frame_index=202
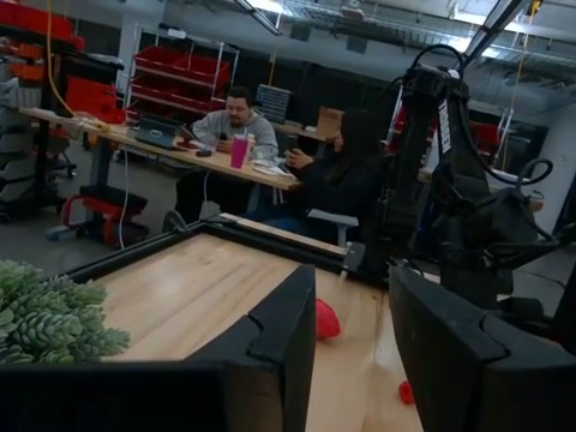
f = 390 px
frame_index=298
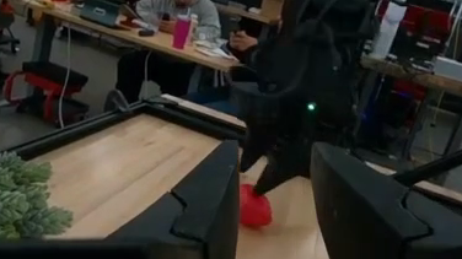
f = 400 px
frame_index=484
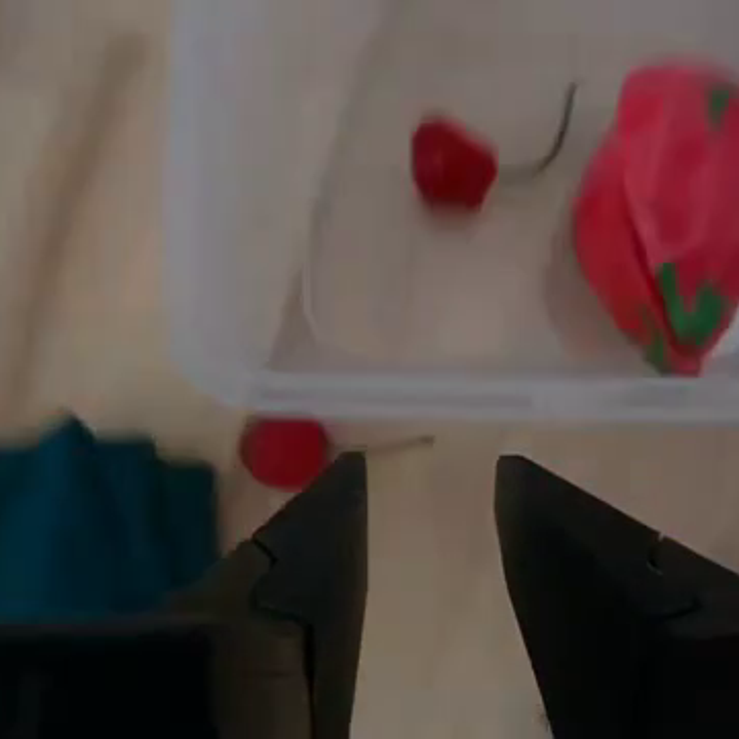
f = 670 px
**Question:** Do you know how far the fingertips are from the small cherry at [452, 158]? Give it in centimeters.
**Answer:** 10.0 cm

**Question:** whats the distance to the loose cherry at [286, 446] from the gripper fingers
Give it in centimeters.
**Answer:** 8.3 cm

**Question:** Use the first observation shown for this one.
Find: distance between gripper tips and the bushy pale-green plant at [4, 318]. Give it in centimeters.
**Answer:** 22.1 cm

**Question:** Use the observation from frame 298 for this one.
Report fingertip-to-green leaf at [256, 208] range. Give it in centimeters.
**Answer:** 43.0 cm

